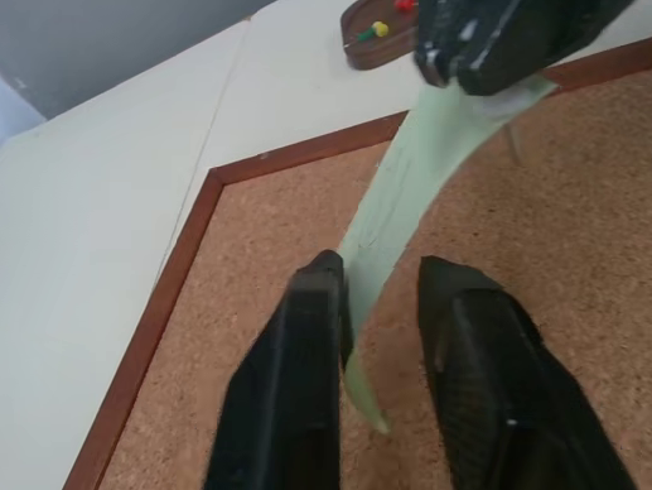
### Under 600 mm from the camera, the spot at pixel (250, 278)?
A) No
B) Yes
B)

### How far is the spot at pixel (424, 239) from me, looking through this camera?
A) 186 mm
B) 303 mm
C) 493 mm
A)

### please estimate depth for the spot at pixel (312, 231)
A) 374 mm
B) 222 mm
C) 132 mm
B)

